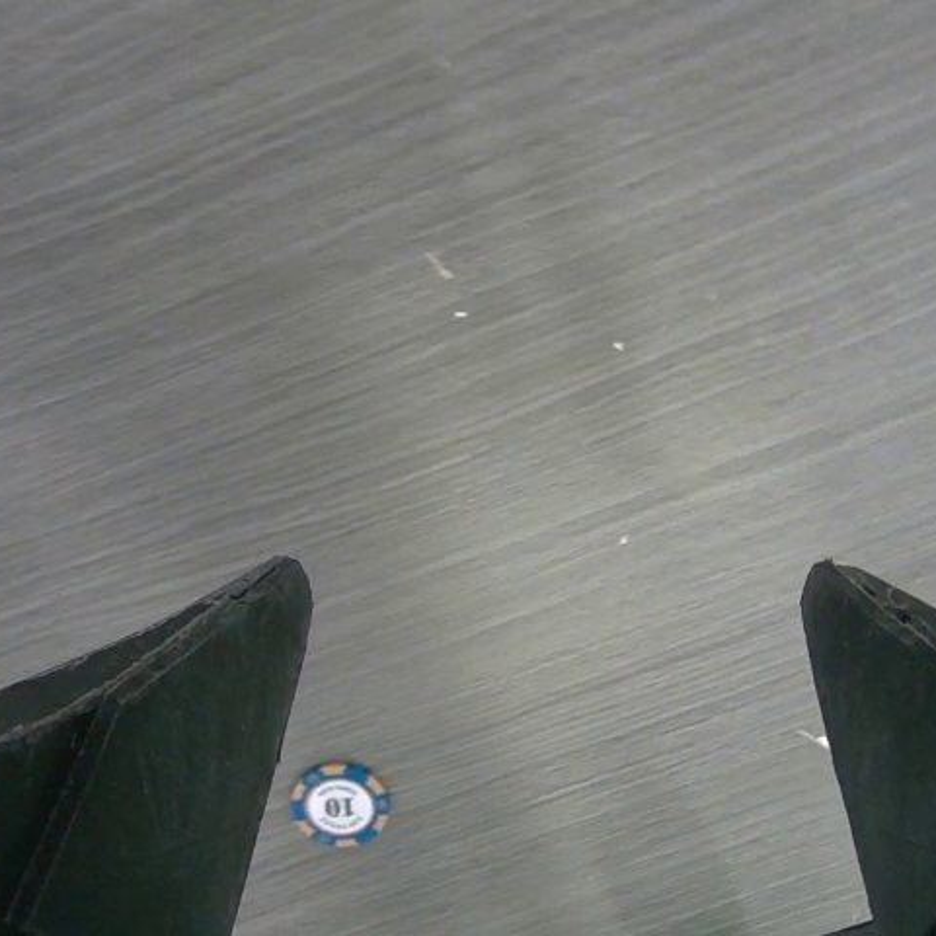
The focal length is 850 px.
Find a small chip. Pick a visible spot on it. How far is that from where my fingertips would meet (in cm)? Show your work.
Where the fingertips would meet: at (566, 573), depth ≈ 14.9 cm
Small chip: at (342, 802), depth ≈ 34.7 cm
Forward = object depth − fingertip depth = 34.7 − 14.9 = 19.8 cm
Right of the fingertips ≈ -9.7 cm
Down from the fingertips ≈ 12.0 cm
Total distance = √(forward² + right² + down²) = √(19.8² + (-9.7)² + 12.0²) = 25.1 cm
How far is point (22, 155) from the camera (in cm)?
26.9
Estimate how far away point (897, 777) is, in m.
0.11
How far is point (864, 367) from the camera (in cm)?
30.4
